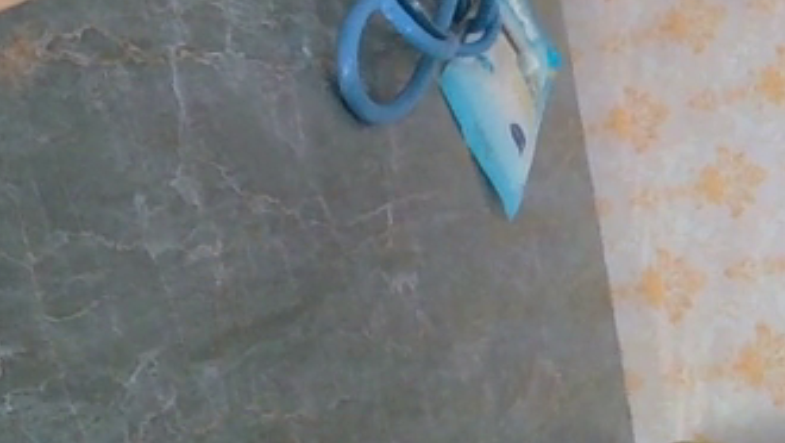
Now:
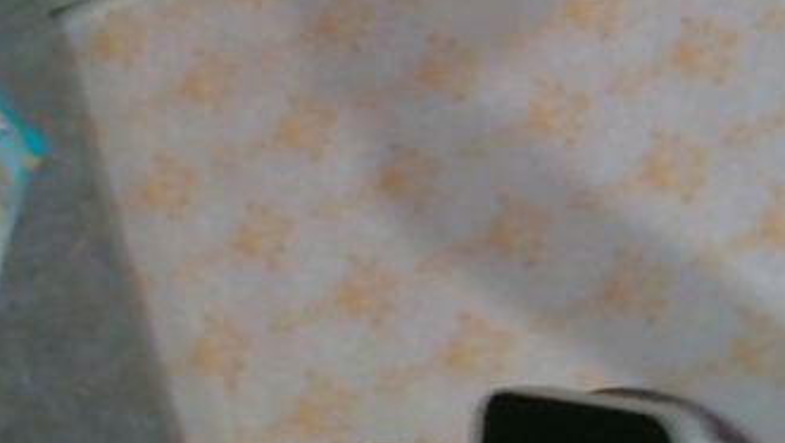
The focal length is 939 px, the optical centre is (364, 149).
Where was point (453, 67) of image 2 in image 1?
out of view
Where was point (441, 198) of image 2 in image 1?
out of view
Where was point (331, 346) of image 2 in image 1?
out of view
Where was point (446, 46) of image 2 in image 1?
out of view
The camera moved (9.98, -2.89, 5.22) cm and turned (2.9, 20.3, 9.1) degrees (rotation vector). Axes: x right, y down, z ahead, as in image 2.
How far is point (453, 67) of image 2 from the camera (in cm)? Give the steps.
In image 1: out of view, so can't triangulate
Estimated depth ≈ 74.5 cm
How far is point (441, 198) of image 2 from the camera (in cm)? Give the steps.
In image 1: out of view, so can't triangulate
Estimated depth ≈ 72.1 cm
